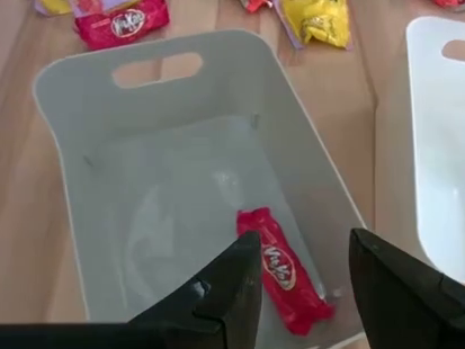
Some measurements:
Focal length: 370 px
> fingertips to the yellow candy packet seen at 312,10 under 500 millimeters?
Yes
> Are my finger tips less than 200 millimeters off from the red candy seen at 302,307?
Yes
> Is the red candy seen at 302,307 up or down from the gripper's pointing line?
Down
